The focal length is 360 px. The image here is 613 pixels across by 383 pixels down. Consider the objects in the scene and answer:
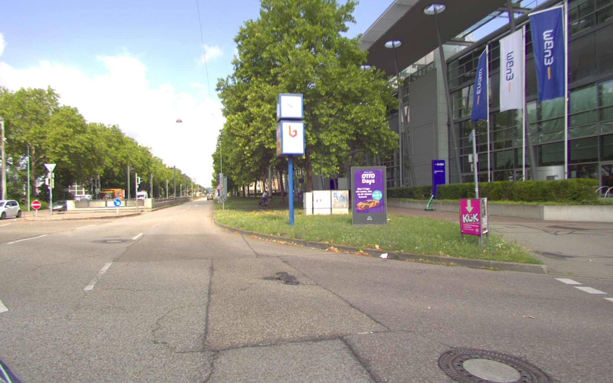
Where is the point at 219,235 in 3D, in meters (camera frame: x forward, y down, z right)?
(15.23, 1.82, -3.69)

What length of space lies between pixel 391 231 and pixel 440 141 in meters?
34.8

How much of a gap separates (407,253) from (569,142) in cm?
2945

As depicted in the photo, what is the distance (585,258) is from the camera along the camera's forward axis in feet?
25.2

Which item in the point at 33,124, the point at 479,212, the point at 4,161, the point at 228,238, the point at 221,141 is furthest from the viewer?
the point at 221,141

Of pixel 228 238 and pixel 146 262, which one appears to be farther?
pixel 228 238

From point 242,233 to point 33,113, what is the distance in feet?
157

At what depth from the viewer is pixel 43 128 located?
47.7 meters

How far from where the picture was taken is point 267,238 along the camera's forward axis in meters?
13.4

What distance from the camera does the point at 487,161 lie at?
44.6 metres

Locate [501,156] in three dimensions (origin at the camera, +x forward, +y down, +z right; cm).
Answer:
(4604, -418, 2406)

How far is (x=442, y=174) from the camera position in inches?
1763

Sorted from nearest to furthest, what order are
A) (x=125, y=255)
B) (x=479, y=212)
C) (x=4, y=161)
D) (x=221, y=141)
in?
(x=125, y=255) → (x=479, y=212) → (x=4, y=161) → (x=221, y=141)

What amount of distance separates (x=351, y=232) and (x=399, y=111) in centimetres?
1308

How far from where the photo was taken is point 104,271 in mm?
7154

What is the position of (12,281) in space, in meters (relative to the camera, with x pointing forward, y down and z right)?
(6.07, 1.53, -5.08)

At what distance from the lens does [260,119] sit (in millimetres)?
27820

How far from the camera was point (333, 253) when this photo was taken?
10165mm

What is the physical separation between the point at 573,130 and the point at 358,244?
2959cm

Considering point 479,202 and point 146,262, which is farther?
point 479,202

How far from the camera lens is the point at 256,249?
35.6ft

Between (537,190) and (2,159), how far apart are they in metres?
60.5

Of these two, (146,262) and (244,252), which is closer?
(146,262)
